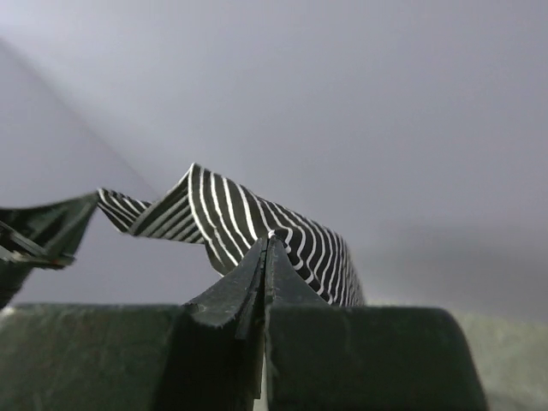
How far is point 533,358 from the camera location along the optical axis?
515 millimetres

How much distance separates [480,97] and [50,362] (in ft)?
1.316

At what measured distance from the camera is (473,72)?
1.074 feet

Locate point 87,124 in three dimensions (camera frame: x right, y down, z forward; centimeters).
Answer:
(-45.5, -18.7, 78.5)

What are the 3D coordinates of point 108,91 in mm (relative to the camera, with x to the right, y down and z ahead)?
(-333, -218, 643)

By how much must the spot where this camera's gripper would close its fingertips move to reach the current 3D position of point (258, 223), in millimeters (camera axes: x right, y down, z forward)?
(-8, -7, 55)

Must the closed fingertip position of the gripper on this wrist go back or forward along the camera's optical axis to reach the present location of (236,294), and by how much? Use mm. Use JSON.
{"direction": "back", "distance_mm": 65}

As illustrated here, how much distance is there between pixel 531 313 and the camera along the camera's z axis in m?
0.544

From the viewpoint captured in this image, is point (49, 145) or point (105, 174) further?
point (105, 174)

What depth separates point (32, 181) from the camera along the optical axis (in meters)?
0.696

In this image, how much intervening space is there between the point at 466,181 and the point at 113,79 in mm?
603

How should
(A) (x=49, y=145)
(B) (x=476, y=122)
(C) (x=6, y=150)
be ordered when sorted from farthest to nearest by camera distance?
(A) (x=49, y=145) → (C) (x=6, y=150) → (B) (x=476, y=122)

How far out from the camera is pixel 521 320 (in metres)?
0.559

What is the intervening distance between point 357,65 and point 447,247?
12.50 inches

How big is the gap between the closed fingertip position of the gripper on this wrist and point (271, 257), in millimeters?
34

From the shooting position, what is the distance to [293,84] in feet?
1.441

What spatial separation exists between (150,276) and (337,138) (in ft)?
2.144

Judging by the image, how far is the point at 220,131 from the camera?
57.9 centimetres

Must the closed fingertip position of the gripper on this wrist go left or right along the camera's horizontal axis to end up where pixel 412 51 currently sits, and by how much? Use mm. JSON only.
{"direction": "right", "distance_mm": 140}

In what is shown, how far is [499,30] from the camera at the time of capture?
0.970 feet

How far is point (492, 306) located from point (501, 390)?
13.0cm

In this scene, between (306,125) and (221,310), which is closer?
(221,310)

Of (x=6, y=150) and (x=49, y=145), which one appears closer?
(x=6, y=150)

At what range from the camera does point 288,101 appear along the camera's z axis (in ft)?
1.518

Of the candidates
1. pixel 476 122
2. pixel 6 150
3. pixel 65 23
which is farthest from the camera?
pixel 6 150

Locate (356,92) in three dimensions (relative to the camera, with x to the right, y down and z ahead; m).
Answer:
(0.091, -0.134, 0.404)

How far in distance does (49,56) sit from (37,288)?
18.58 inches
